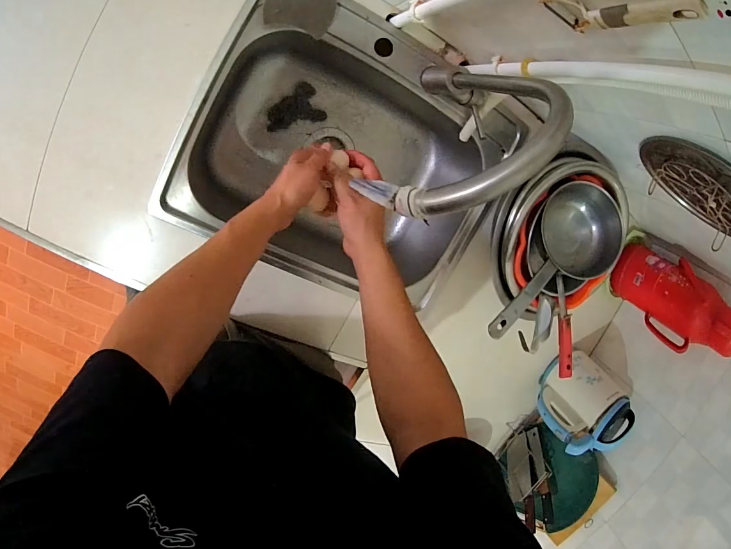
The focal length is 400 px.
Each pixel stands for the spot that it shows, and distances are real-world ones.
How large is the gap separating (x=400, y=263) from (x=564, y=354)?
1.224 ft

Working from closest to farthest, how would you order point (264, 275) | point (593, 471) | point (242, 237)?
point (242, 237) < point (264, 275) < point (593, 471)

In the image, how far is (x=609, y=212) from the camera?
64.5cm

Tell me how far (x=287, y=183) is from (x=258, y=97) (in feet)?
1.093

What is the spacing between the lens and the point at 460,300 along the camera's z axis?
78.4 centimetres

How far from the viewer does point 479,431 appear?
102.1 cm

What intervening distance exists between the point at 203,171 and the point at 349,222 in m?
0.372

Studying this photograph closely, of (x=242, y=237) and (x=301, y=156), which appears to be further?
(x=301, y=156)

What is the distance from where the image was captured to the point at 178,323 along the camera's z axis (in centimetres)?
32.5

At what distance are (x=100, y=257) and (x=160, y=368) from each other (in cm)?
36.3

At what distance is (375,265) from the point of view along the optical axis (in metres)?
0.479

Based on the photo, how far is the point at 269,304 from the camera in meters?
0.693

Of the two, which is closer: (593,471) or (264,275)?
(264,275)

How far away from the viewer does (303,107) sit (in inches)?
28.08

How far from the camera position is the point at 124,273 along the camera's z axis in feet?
1.833

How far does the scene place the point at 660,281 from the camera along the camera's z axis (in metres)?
0.758

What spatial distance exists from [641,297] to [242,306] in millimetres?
927

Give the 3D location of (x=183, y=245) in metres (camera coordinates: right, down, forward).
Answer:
(-0.289, -0.044, 0.581)

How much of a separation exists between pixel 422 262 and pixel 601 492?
818 millimetres

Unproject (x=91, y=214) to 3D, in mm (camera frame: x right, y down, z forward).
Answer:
(-430, -90, 507)

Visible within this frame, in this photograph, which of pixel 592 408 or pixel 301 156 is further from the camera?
pixel 592 408

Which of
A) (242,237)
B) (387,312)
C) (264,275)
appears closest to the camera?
(242,237)

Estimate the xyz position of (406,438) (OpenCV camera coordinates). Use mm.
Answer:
(47, 177, 400)
